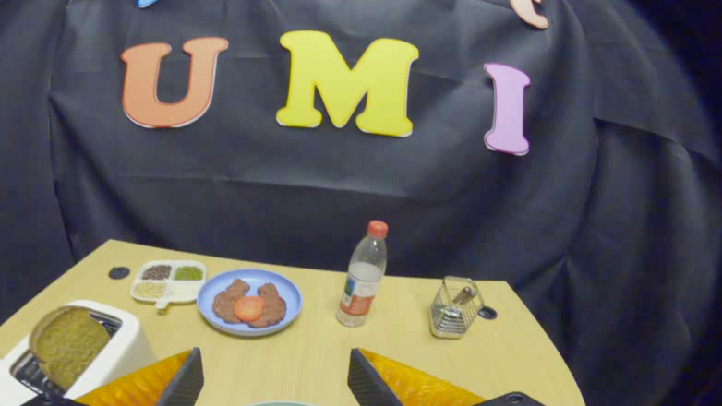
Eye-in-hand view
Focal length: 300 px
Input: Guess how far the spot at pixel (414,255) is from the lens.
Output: around 89.5cm
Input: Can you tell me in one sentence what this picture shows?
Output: A robot gripper reaches over a light wooden table holding a toaster, a plate of food, a bottle, a sectioned dish and a small wire basket, with colourful letters on a dark cloth behind.
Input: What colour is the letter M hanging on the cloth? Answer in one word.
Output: Yellow
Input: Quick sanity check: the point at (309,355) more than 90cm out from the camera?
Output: no
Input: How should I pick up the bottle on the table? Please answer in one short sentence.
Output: Grip it gently around the middle and keep it upright.
